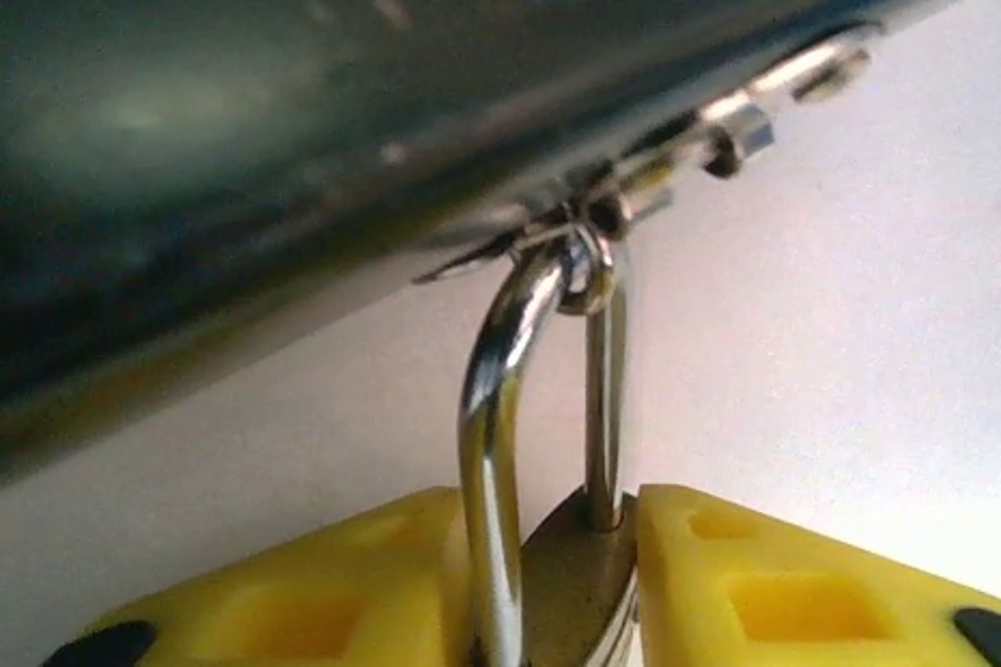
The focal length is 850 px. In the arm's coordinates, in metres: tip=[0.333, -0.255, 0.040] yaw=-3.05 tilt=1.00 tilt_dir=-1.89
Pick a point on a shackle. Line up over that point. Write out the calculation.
Shackle: at (494, 409)
Where the gripper would land: (552, 524)
Gap right in the picture: about -0.024 m
Gap up in the picture: about 0.005 m
Picture right, in the arm's axes = (cos(yaw), sin(yaw)) = (cos(-3.05), sin(-3.05)) = (-0.996, -0.091)
Picture up, in the arm's axes = (-sin(yaw), cos(yaw)) = (0.091, -0.996)
Move = gap right * picture right + gap up * picture up = -0.024 * (-0.996, -0.091) + 0.005 * (0.091, -0.996) = (0.024, -0.003) m
Target = tip + move = (0.333, -0.255) + (0.024, -0.003) = (0.357, -0.258) m
Length of the move = sqrt(0.024^2 + (-0.003)^2) = 0.024 m
Already lined up (within 0.02 m)? 0.024 >= 0.02, so no
